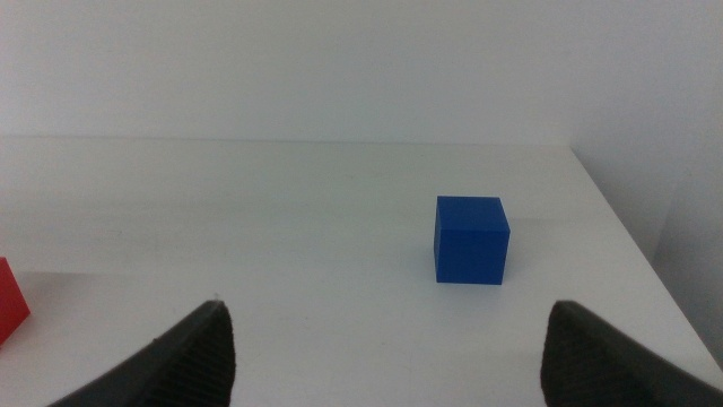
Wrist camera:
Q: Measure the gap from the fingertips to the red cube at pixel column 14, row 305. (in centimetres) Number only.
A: 33.5
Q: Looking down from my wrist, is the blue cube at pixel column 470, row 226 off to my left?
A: no
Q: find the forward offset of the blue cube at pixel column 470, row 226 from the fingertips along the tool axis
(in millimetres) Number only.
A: 237
